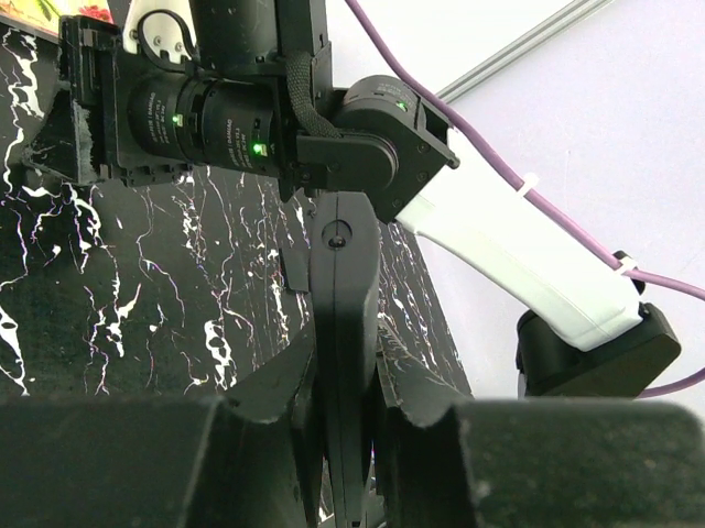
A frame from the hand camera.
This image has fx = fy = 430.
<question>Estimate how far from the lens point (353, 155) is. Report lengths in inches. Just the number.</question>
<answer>9.1</answer>
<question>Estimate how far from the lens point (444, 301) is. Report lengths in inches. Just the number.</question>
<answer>35.6</answer>
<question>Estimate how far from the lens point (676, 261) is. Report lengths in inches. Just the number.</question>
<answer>28.4</answer>
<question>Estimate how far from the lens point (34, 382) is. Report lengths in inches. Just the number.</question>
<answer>10.6</answer>
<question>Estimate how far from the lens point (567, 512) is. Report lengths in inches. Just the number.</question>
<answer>1.1</answer>
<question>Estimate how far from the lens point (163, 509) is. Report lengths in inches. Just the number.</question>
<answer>1.2</answer>
